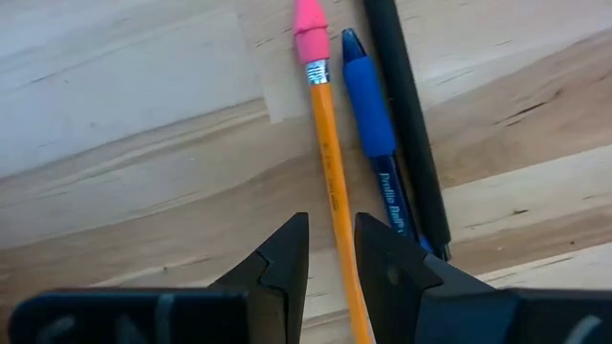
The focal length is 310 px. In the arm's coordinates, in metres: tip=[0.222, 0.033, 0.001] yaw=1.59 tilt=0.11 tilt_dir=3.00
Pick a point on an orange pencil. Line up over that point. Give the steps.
Orange pencil: at (329, 182)
Spot straight below the gripper: (334, 218)
Offset right in the picture: about -0.002 m
Offset up in the picture: about 0.015 m
Picture right, in the arm's axes = (cos(yaw), sin(yaw)) = (cos(1.59), sin(1.59)) = (-0.019, 1.000)
Picture up, in the arm's axes = (-sin(yaw), cos(yaw)) = (-1.000, -0.019)
Move = offset right * picture right + offset up * picture up = -0.002 * (-0.019, 1.000) + 0.015 * (-1.000, -0.019) = (-0.015, -0.002) m
Goal = tip + move = (0.222, 0.033) + (-0.015, -0.002) = (0.207, 0.031) m
Distance to move = sqrt((-0.015)^2 + (-0.002)^2) = 0.015 m
Lined up to begin with (within 0.02 m)? 0.015 < 0.02, so yes
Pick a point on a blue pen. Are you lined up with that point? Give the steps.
Blue pen: at (376, 134)
Spot straight below the gripper: (334, 218)
Offset right in the picture: about 0.015 m
Offset up in the picture: about 0.033 m
Picture right, in the arm's axes = (cos(yaw), sin(yaw)) = (cos(1.59), sin(1.59)) = (-0.019, 1.000)
Picture up, in the arm's axes = (-sin(yaw), cos(yaw)) = (-1.000, -0.019)
Move = offset right * picture right + offset up * picture up = 0.015 * (-0.019, 1.000) + 0.033 * (-1.000, -0.019) = (-0.033, 0.014) m
Goal = tip + move = (0.222, 0.033) + (-0.033, 0.014) = (0.189, 0.047) m
Distance to move = sqrt((-0.033)^2 + 0.014^2) = 0.036 m
Lined up (within 0.02 m)? 0.036 >= 0.02, so no
